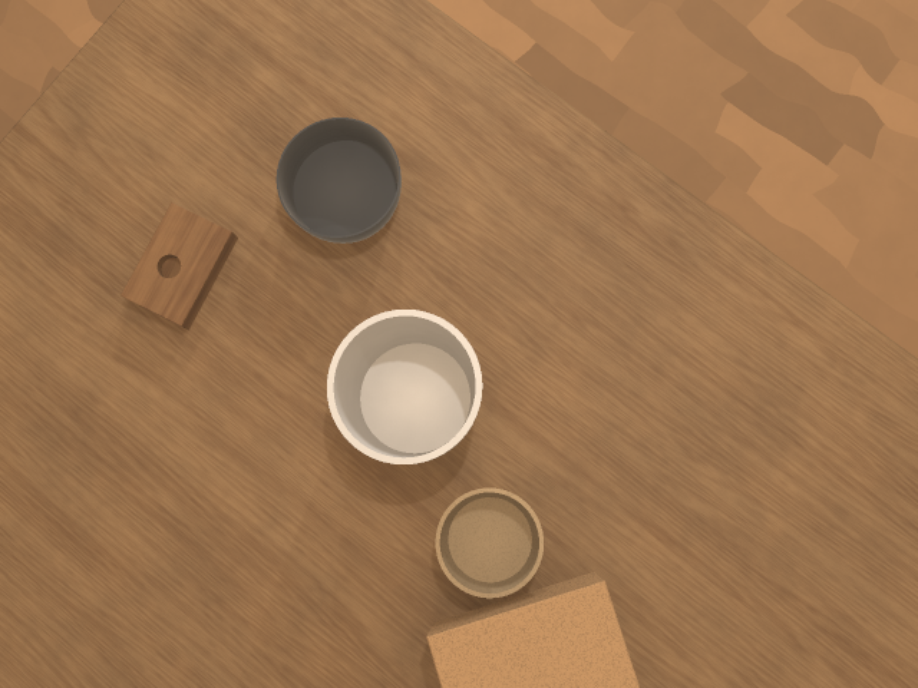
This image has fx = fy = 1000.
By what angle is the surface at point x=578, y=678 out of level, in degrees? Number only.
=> 0
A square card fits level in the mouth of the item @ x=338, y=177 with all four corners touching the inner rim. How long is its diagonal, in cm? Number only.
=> 8.7
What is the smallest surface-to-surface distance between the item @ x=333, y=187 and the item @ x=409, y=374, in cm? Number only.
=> 7.2
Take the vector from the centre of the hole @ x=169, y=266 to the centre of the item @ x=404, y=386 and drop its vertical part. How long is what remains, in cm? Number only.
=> 20.4
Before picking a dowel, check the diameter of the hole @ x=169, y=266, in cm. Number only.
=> 1.8
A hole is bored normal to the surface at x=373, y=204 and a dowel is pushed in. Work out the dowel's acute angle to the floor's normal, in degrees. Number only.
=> 0
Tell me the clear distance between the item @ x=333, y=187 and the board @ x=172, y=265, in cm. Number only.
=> 4.4
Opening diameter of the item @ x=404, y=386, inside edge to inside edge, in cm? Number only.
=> 9.2
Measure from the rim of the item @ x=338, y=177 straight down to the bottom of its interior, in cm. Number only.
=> 3.3
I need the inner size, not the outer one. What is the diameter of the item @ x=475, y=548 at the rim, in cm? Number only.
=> 6.7
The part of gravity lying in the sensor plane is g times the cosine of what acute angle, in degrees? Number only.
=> 81
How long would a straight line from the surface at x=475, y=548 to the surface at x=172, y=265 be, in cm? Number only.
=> 30.4
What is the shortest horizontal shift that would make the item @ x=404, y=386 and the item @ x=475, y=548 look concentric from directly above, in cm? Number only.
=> 11.5
